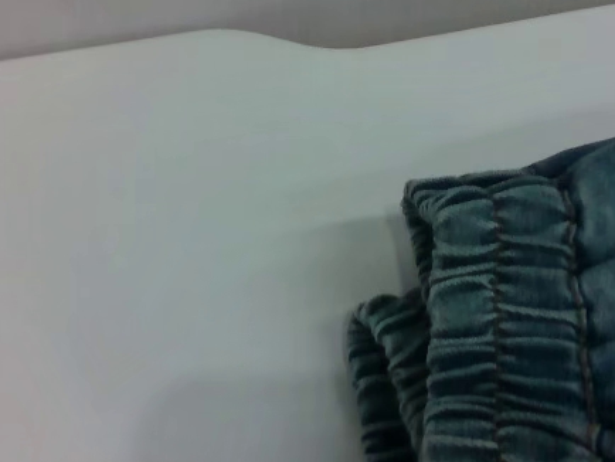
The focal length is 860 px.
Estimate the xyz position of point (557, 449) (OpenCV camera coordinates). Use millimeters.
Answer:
(57, 50, 200)

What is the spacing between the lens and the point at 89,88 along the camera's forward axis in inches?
13.26

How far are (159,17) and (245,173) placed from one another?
0.08 meters

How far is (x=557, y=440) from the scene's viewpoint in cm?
20.2

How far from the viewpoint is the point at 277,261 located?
0.29 m

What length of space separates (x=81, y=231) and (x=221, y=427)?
8.9cm

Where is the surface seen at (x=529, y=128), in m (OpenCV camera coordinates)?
(0.083, -0.038, 0.326)

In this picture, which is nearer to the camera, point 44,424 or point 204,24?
point 44,424

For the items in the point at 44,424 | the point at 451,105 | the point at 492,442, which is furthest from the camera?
the point at 451,105

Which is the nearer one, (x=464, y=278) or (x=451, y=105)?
(x=464, y=278)

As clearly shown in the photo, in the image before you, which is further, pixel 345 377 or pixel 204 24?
pixel 204 24

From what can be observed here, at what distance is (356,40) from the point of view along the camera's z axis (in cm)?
38.2

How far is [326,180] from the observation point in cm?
31.1

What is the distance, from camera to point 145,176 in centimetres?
31.2

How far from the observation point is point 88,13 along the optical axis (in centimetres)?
33.5

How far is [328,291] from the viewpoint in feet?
0.93

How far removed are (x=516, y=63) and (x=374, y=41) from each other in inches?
2.69

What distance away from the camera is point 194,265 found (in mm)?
290

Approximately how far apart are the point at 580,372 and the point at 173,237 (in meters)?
0.14

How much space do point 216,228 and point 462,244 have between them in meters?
0.10

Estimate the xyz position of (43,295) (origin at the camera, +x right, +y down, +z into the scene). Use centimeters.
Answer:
(-8.7, 2.1, 28.4)

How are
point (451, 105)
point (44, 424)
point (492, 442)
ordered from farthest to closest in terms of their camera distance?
point (451, 105), point (44, 424), point (492, 442)

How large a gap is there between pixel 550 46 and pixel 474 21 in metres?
0.05
